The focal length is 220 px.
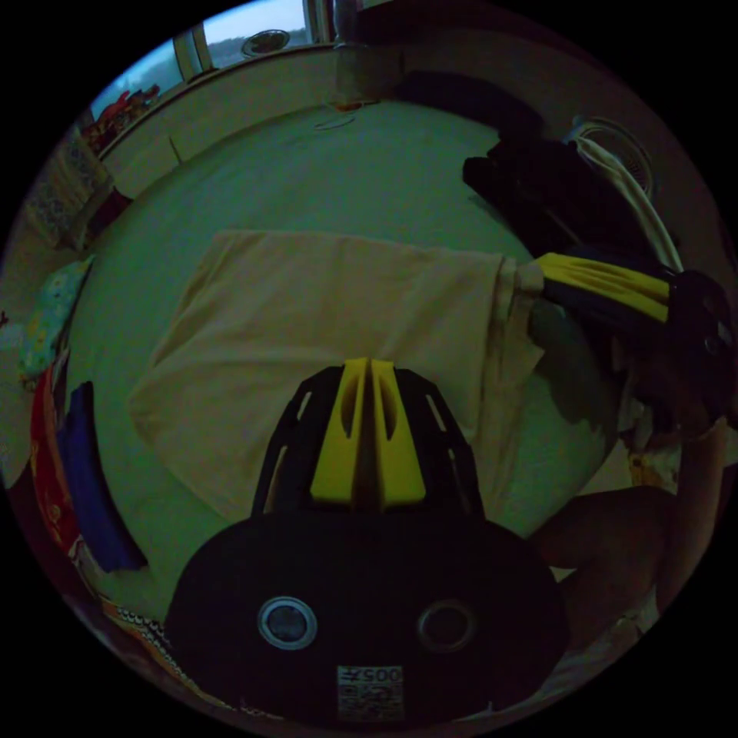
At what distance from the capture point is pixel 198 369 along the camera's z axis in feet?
0.853

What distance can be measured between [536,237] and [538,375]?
0.265 meters

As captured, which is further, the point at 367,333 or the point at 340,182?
the point at 340,182

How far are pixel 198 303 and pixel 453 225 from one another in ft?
1.601

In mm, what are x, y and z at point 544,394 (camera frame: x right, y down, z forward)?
(265, 29, 269)

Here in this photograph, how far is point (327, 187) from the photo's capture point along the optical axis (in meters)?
0.377

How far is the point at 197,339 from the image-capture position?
0.921 feet

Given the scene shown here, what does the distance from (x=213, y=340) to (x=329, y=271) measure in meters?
0.207

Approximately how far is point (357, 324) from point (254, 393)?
16.5cm

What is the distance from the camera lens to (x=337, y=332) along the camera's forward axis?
0.274 m

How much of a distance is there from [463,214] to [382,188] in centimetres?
18.3

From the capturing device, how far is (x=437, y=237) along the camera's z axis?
12.72 inches

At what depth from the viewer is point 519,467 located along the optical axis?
0.249 meters

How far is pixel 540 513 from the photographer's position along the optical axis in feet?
0.766

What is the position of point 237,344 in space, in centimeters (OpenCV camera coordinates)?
(-19.6, -4.6, 27.7)

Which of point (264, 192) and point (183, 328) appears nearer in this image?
point (183, 328)

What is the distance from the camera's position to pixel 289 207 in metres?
0.363

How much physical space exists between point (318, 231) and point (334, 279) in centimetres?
13.7

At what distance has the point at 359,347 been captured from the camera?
26.8 centimetres

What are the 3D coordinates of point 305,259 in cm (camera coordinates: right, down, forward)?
(-10.5, -18.4, 30.4)
